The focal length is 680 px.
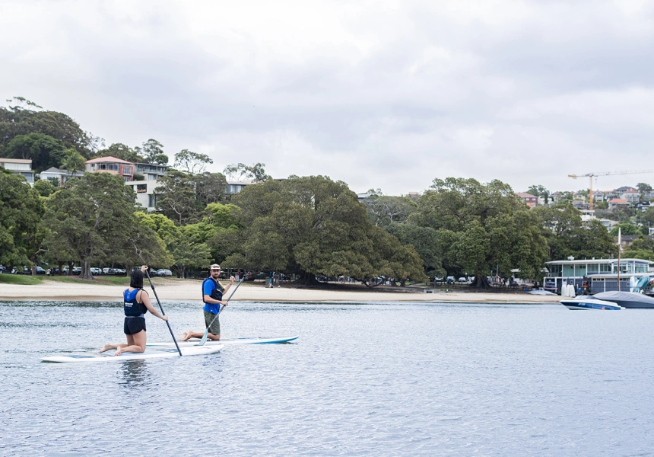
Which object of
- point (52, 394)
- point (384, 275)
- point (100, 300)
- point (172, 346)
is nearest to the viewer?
point (52, 394)

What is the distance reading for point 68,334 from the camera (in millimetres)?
23828

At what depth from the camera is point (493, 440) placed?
11484mm

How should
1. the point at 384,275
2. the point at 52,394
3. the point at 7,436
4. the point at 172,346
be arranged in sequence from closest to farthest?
1. the point at 7,436
2. the point at 52,394
3. the point at 172,346
4. the point at 384,275

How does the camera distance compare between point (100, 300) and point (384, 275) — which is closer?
point (100, 300)

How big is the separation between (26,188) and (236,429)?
167ft

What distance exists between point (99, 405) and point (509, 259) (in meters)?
71.7

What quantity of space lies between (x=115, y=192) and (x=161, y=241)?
8346mm

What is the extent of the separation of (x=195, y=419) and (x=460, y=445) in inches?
186

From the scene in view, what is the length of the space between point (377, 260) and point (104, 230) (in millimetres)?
27655

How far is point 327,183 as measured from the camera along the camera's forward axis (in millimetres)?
73375

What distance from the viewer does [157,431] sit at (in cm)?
1129

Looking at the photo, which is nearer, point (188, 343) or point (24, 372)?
point (24, 372)

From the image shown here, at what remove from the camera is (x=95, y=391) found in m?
14.4

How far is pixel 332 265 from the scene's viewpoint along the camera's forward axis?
66.7 metres

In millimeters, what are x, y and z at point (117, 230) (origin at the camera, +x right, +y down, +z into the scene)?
(-18661, 169, 60625)

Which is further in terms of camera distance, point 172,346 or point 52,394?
point 172,346

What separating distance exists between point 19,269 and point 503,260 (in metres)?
51.4

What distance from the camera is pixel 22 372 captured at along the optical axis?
16.2 metres

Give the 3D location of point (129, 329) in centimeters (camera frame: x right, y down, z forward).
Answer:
(-477, 243, 1644)

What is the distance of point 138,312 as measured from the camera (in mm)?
15836

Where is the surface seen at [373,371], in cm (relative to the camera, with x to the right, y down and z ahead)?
(127, 389, 1855)

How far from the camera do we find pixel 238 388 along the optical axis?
1534 cm
